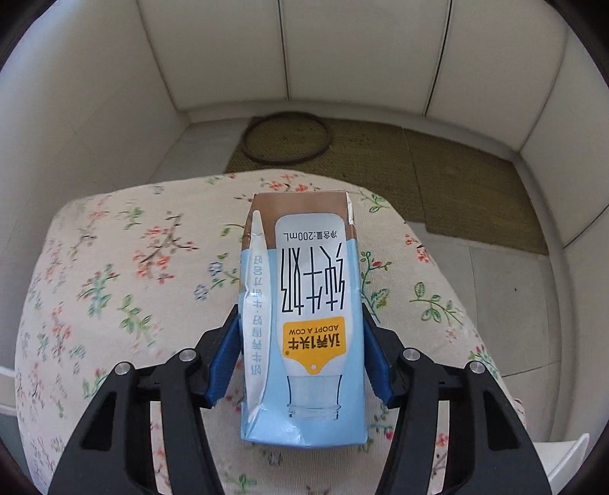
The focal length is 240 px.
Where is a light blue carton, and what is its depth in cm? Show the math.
Pixel: (299, 296)
Opposite edges: (241, 321), (362, 318)
Span in the image = sqrt((362 - 241)^2 + (321 - 318)^2) = 121 px
Real span ≈ 5.1 cm
Distance from the camera = focal length * real span / span in the image = 240 * 5.1 / 121 = 10.1 cm
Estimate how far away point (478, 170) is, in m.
0.529
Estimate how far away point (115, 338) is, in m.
0.123
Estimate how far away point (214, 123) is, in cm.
69.0
